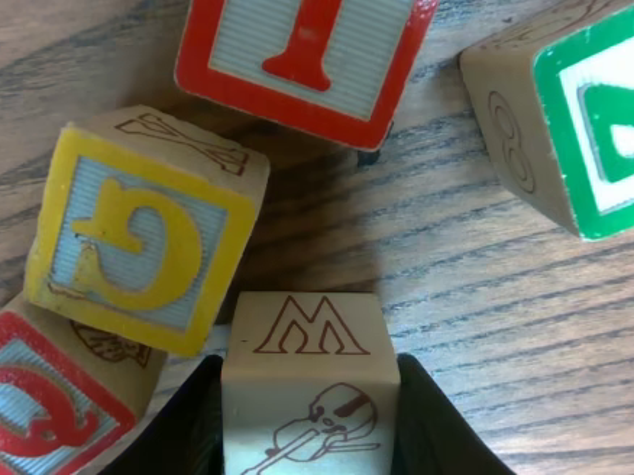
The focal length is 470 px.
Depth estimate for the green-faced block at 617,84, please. Around 2.4 in
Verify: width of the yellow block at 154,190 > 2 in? No
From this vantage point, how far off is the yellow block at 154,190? Around 2.6 in
